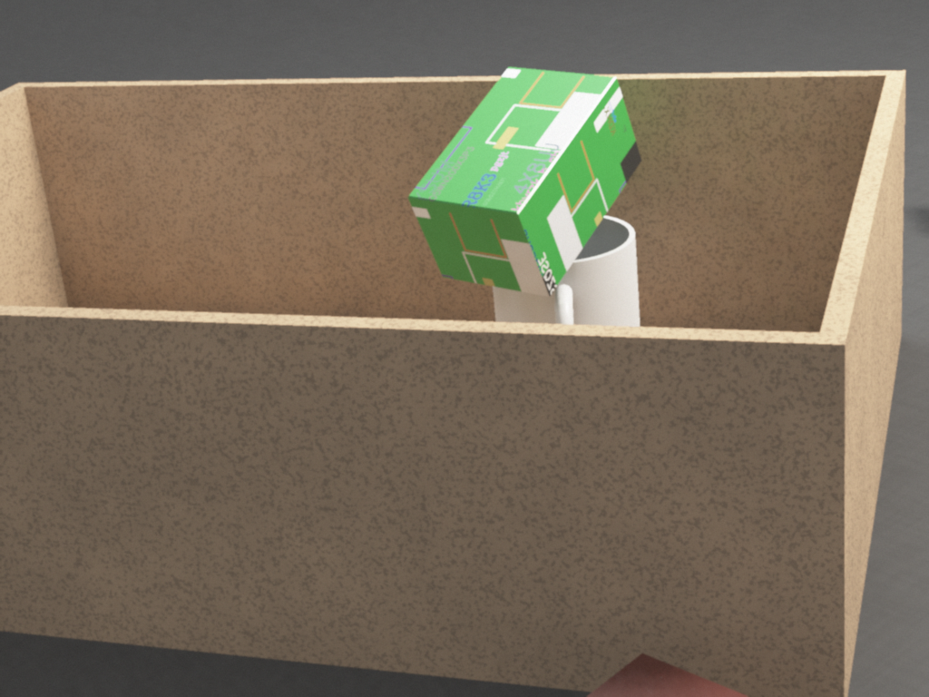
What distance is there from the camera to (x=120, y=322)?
70.5 cm

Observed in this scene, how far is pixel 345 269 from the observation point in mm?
1112

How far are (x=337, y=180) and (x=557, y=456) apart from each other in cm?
46.3

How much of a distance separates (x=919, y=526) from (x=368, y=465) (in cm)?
29.4

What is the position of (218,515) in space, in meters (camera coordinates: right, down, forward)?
(-0.111, 0.075, 0.732)

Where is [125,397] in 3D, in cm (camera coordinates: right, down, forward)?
(-15.0, 2.2, 72.1)

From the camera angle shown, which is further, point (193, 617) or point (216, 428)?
point (193, 617)

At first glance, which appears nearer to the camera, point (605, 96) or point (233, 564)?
point (233, 564)

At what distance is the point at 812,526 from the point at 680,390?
0.076 m

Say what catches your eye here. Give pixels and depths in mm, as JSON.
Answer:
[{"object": "box", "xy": [527, 180], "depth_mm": 879}]

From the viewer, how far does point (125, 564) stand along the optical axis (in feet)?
2.494

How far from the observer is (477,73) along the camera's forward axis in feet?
5.720

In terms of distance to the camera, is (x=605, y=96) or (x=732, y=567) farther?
(x=605, y=96)

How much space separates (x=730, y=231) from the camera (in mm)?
1020

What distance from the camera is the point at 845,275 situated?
0.674 metres

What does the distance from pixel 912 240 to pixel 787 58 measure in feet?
1.823

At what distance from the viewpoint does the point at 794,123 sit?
3.215 feet

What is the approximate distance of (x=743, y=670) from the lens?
684 millimetres
